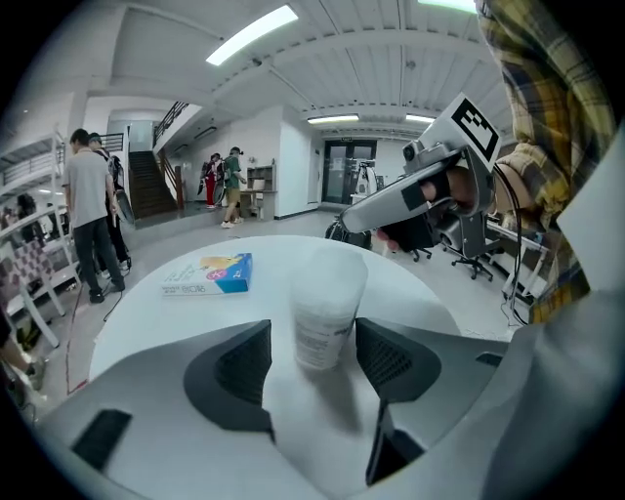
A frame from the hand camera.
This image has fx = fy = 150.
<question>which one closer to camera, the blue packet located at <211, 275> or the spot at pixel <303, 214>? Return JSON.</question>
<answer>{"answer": "blue packet located at <211, 275>"}</answer>
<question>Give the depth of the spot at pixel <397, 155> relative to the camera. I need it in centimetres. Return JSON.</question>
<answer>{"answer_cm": 378.3}</answer>
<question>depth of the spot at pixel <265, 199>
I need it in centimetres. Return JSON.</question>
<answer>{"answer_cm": 304.3}</answer>
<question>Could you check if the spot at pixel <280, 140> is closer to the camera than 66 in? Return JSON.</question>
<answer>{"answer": false}</answer>
